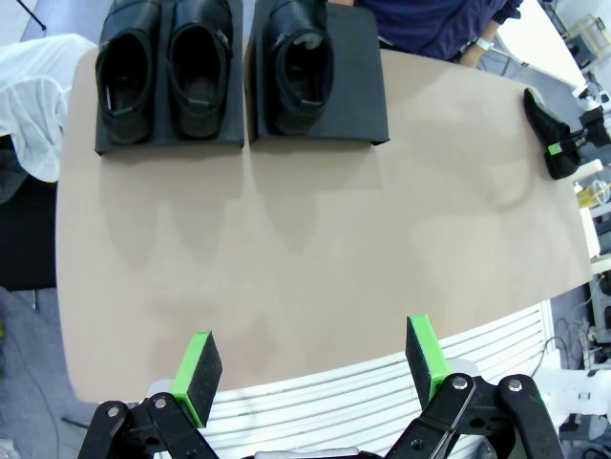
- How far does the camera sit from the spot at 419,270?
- The distance from the camera to the spot at 419,270 is 56.8 centimetres.
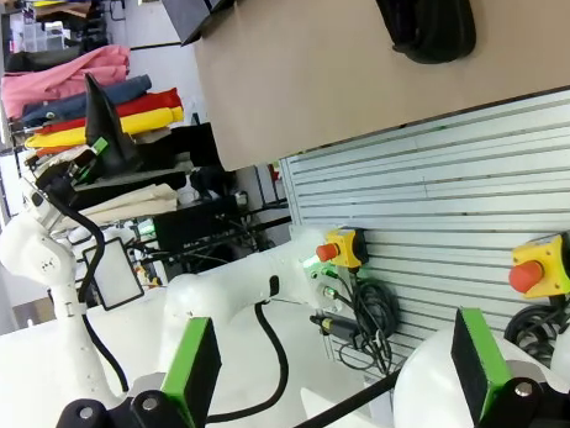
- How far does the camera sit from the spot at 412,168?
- The distance from the camera to the spot at 412,168 is 79.7 centimetres.
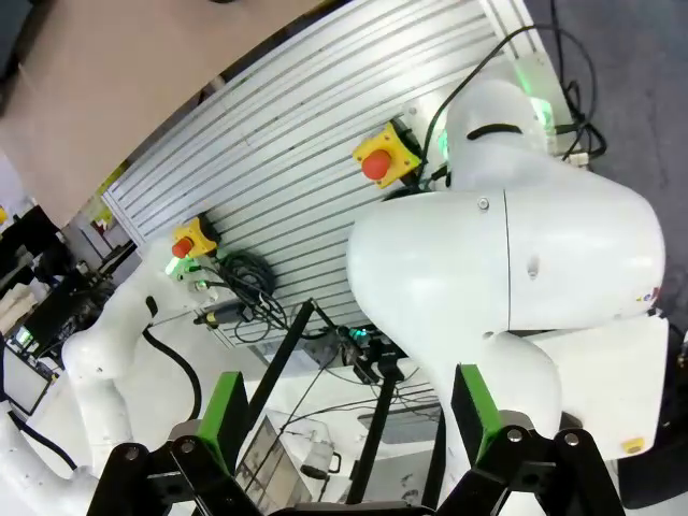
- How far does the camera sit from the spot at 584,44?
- The distance from the camera to the spot at 584,44 is 94.5 centimetres.
